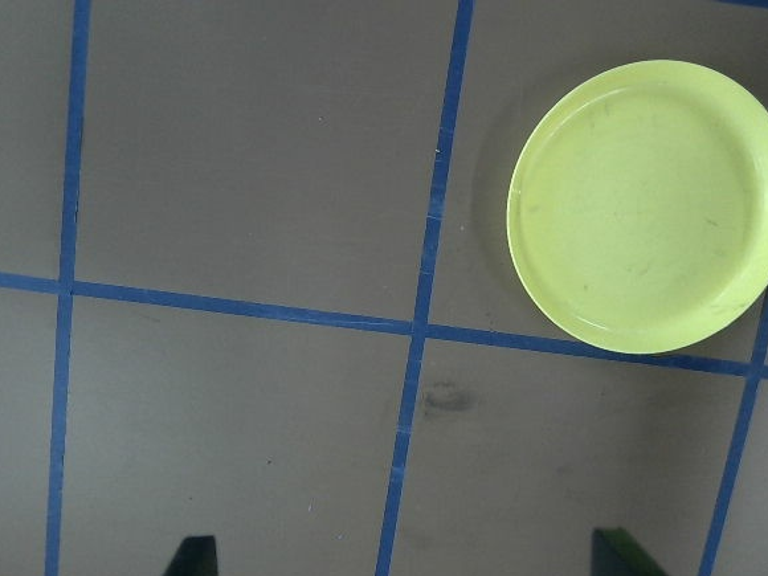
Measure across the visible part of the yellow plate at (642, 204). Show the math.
Actual size ≈ 18.6 cm
Edges: (640, 61), (640, 354)
Apparent size = 354 − 61 = 293 px
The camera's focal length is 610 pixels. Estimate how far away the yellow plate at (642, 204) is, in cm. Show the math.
Distance = focal length × actual size / apparent size = 610 × 18.6 / 293 = 38.7 cm
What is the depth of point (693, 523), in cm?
44.5
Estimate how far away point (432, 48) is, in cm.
39.1
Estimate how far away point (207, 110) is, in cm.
39.8
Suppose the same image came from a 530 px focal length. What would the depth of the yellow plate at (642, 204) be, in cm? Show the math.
Distance = focal length × actual size / apparent size = 530 × 18.6 / 293 = 33.6 cm
